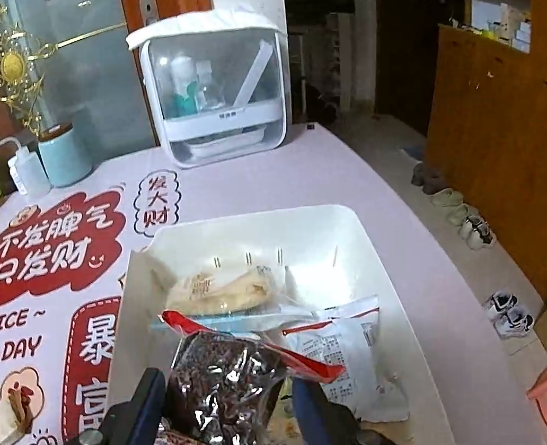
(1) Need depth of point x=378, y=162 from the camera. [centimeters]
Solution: 224.5 centimeters
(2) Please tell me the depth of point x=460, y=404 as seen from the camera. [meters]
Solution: 0.257 meters
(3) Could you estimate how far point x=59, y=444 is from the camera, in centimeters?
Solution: 21.8 centimeters
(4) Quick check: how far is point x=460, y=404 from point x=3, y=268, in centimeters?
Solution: 72.5 centimeters
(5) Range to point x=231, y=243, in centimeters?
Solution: 37.0 centimeters
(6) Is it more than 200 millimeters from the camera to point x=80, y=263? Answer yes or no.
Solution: yes
